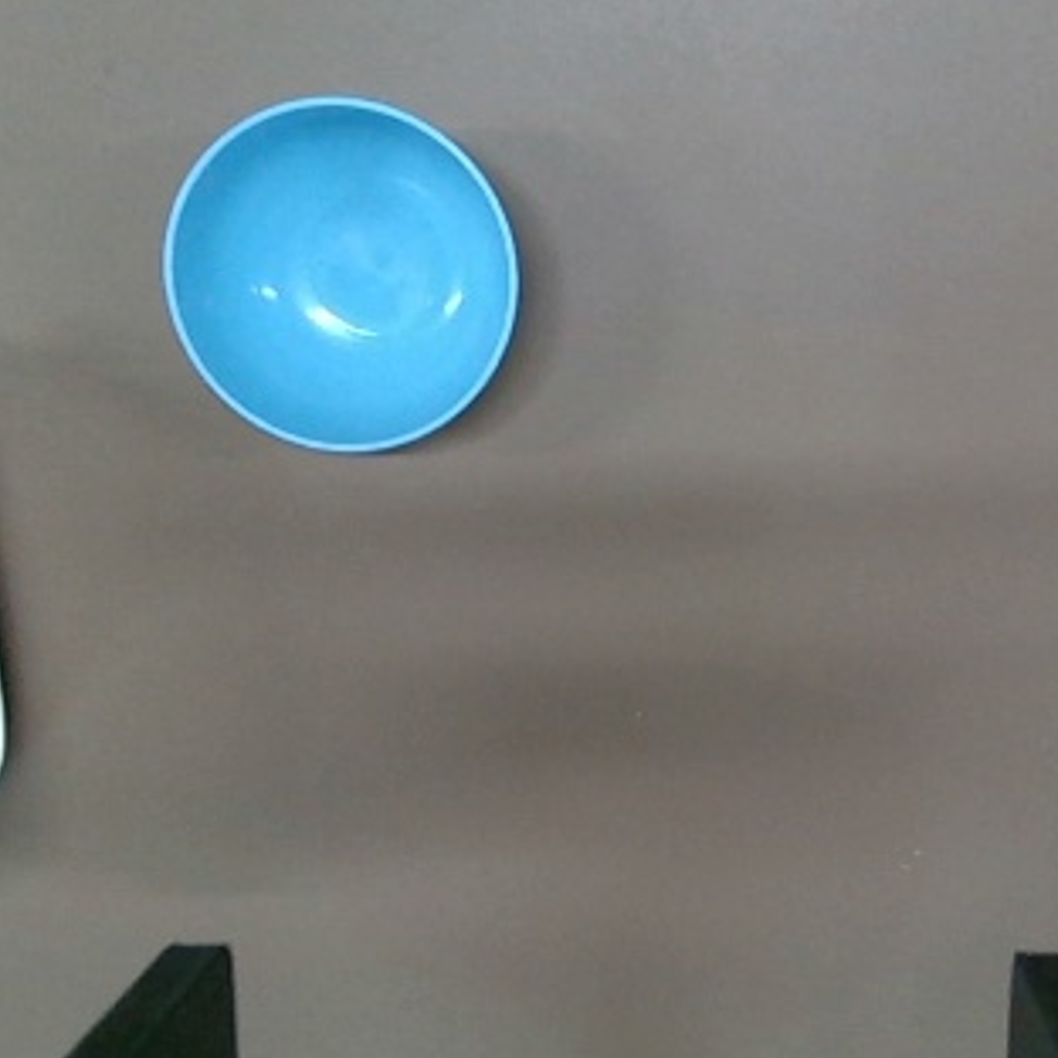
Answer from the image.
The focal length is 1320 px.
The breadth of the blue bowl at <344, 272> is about 13.4 centimeters.
